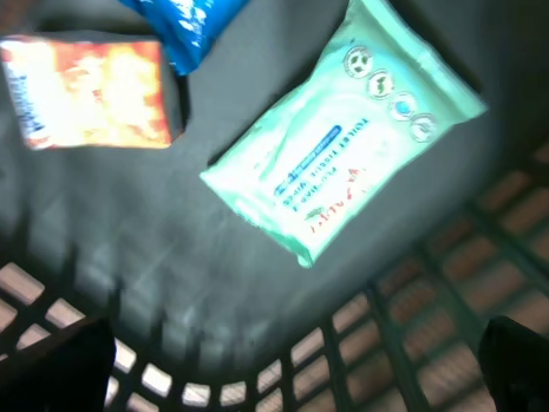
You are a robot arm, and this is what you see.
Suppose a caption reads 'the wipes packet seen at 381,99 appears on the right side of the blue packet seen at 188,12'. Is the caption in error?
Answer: no
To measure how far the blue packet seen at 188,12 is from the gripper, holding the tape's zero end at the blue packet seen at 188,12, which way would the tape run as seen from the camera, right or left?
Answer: right
